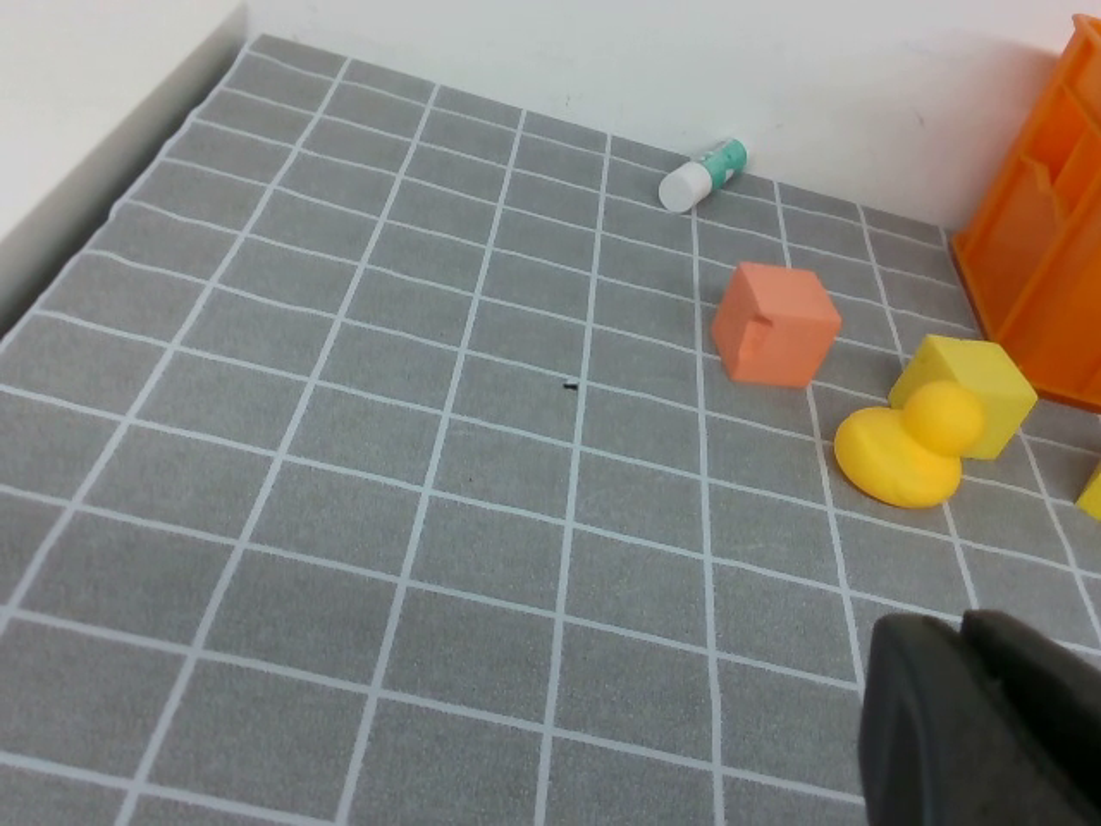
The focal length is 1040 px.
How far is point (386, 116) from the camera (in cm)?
56.2
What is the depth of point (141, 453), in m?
0.339
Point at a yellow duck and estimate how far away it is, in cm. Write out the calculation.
Pixel: (900, 455)
Edges: (900, 410), (937, 503)
Size in pixels = √((937 - 900)² + (503 - 410)²) = 100 px
Real size ≈ 3.8 cm
Depth = focal length · real size / size in pixels = 1040 · 3.8 / 100 = 39.5 cm
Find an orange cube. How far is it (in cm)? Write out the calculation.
Pixel: (778, 322)
Edges: (717, 318), (836, 334)
Size in pixels = √((836 - 717)² + (334 - 318)²) = 120 px
Real size ≈ 5.3 cm
Depth = focal length · real size / size in pixels = 1040 · 5.3 / 120 = 45.9 cm
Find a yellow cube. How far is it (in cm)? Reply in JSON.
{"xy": [981, 365], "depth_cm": 41.5}
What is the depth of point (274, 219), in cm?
46.2
